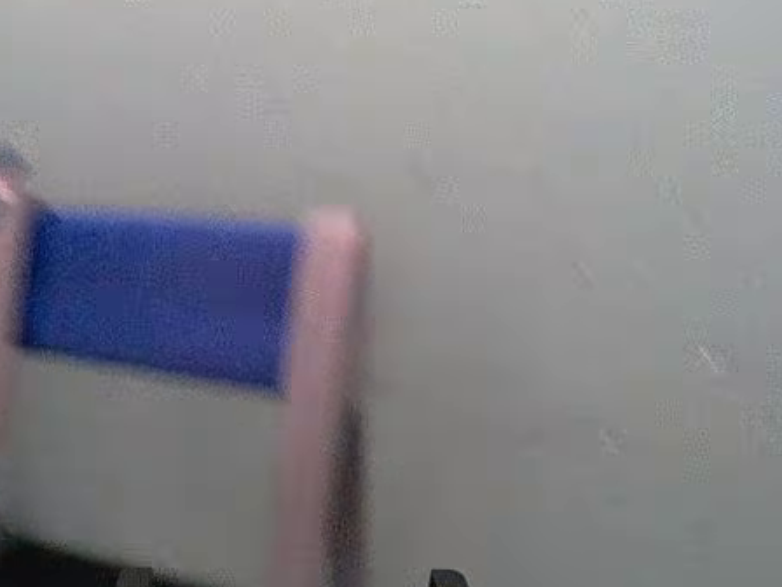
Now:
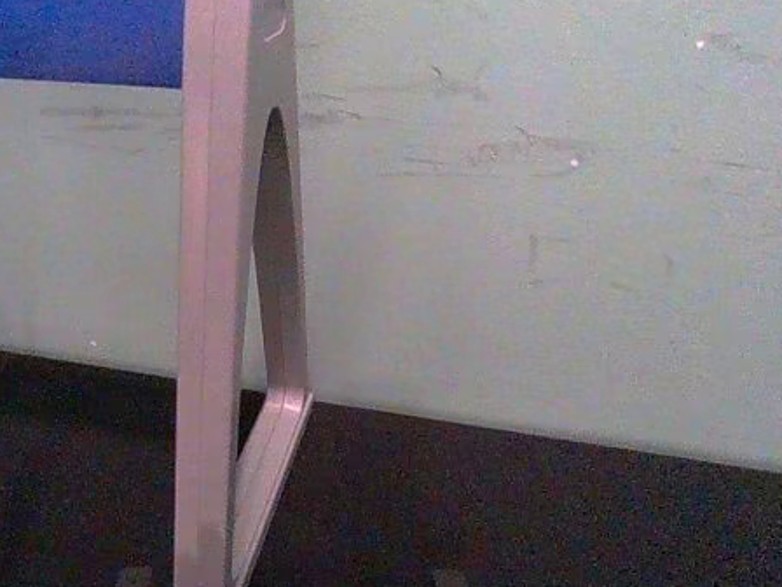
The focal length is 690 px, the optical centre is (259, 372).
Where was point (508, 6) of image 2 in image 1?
[545, 318]
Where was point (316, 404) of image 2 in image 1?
out of view
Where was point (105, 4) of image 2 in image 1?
[228, 330]
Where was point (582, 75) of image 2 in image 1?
[610, 375]
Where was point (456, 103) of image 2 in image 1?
[503, 388]
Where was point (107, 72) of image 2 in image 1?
[224, 377]
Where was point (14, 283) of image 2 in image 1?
[107, 498]
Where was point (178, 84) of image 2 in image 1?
[279, 392]
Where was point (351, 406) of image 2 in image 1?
out of view
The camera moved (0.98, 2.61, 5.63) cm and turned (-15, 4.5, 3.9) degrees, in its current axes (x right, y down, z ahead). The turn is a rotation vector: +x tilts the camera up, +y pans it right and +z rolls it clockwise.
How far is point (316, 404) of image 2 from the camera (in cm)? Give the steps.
In image 1: out of view, so can't triangulate
Estimated depth ≈ 41.1 cm
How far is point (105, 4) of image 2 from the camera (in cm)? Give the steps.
In image 1: (228, 330)
Lens distortion: small
Corrected for the turn = (228, 330) rotated by (15, -4.5, -3.9) degrees = (161, 145)
Shift in y = 145 - 4 = 141 px
Pixels from centre = 145 - 372 = -227 px
Depth = (focal length × move down - pixels from centre × move ahead) / shift = (690 × 2.61 - (-227) × 5.63) / 141 = (1800.9 - (-1278.01)) / 141 = 3078.91 / 141 = 21.8 cm
